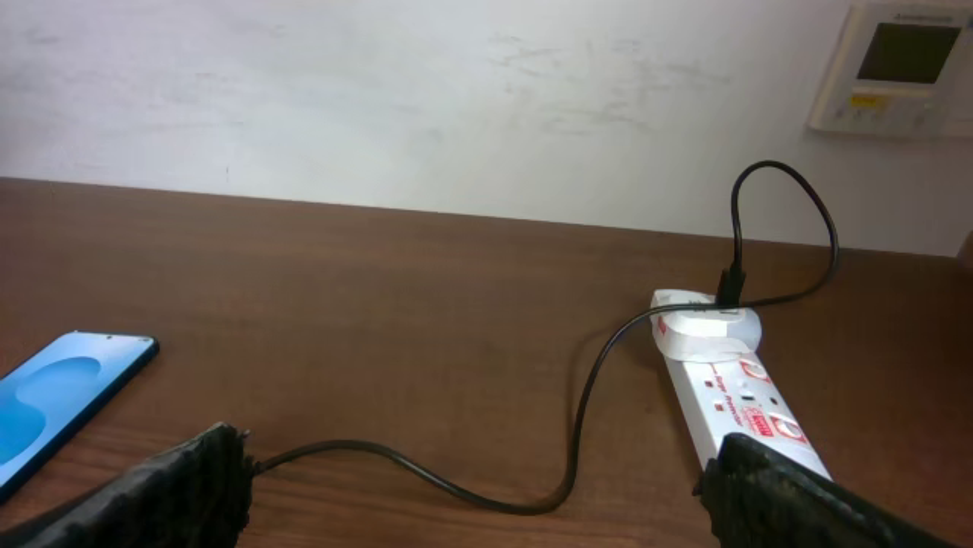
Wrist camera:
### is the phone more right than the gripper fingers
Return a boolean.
False

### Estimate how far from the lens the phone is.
0.319 m

